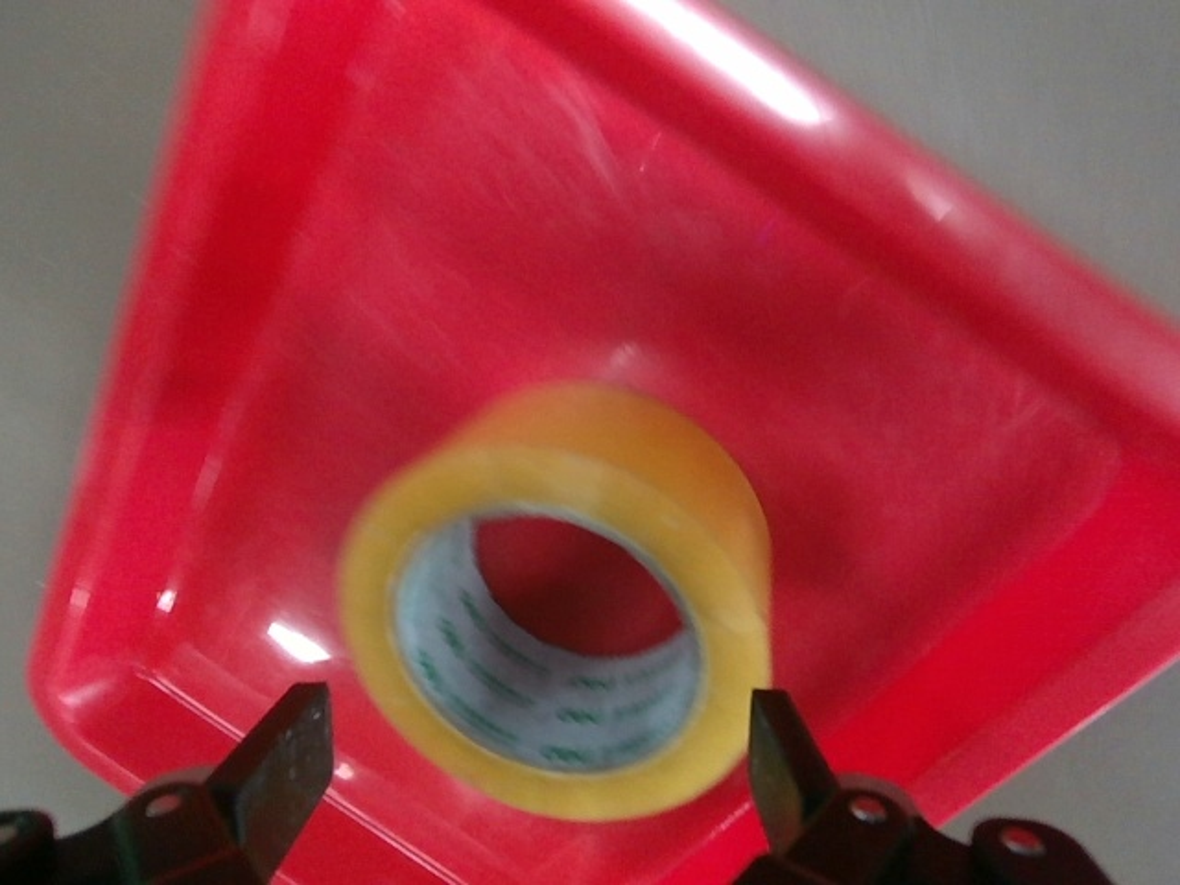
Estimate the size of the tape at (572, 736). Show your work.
Real span ≈ 11.8 cm
Edges: (554, 388), (554, 815)
Span in pixels = 815 - 388 = 427 px
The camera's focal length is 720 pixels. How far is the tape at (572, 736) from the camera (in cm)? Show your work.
Depth = focal length * real span / span in pixels = 720 * 11.8 / 427 = 19.9 cm
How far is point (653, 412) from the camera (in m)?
0.195
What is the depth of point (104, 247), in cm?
22.4
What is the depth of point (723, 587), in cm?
15.7
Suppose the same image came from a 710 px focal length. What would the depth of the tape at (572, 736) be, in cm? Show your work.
Depth = focal length * real span / span in pixels = 710 * 11.8 / 427 = 19.6 cm
